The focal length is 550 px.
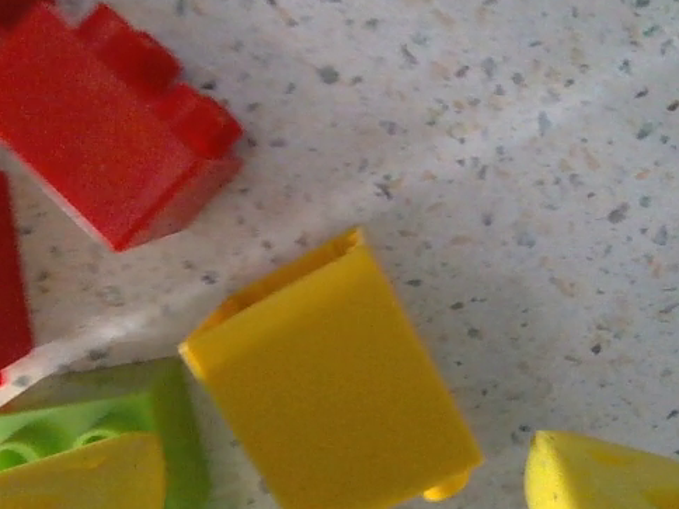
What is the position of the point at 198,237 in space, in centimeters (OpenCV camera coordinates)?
(-2.9, -0.3, 11.1)

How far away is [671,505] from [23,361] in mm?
120

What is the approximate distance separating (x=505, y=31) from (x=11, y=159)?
100 millimetres

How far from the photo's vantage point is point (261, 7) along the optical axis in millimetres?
104

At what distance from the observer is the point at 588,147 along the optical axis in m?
0.106

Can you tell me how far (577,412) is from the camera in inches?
4.51

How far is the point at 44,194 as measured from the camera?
0.111 m

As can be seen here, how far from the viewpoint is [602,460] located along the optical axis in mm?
78

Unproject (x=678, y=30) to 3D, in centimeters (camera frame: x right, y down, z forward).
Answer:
(6.3, -4.2, 10.2)

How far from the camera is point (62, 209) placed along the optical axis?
11.1cm

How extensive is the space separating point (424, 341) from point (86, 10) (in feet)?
0.305

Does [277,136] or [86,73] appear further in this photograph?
[277,136]

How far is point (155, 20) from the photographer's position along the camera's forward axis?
105mm

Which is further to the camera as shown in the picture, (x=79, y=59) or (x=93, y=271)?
(x=93, y=271)

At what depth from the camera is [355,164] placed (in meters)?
0.108

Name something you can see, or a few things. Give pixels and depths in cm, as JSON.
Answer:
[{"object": "yellow brick", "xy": [327, 393], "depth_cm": 8.2}]

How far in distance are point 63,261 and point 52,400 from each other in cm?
2.8
